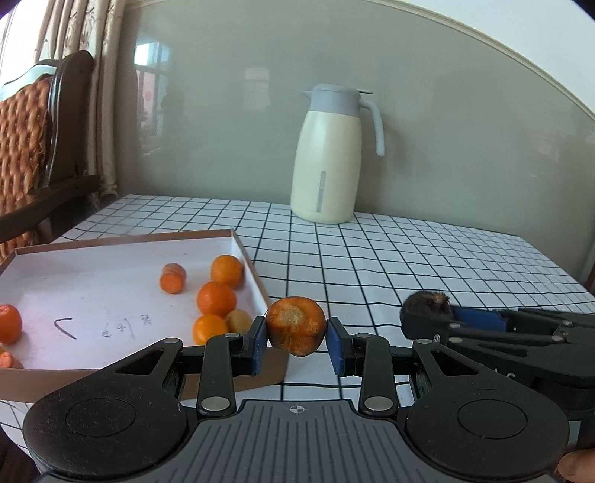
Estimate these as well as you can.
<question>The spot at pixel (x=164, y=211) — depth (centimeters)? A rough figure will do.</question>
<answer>51</answer>
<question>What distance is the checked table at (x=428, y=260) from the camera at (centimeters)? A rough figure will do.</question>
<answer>44</answer>
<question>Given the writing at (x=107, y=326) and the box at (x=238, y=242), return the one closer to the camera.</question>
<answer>writing</answer>
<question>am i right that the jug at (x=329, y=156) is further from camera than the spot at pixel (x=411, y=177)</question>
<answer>no</answer>
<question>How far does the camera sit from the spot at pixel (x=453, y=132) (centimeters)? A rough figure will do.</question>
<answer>57</answer>
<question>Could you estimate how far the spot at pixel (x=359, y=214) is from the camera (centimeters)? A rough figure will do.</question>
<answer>62</answer>
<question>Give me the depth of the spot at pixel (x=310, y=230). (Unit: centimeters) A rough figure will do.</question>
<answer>50</answer>
